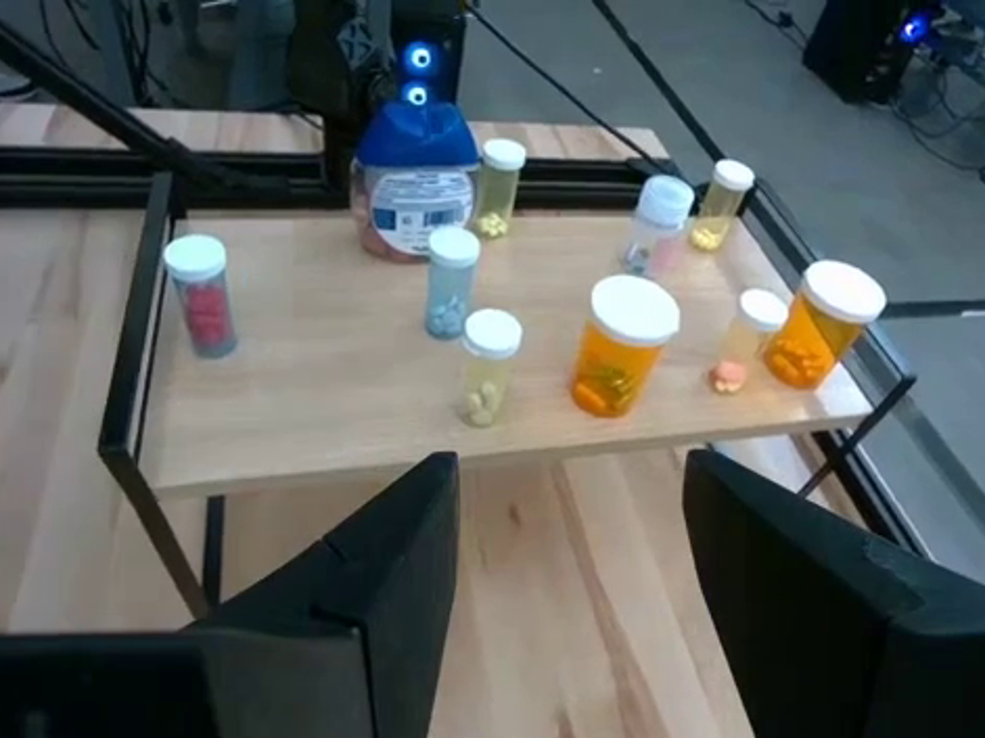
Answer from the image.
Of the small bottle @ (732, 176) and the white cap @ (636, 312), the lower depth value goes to the white cap.
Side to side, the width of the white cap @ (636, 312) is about 44 mm.
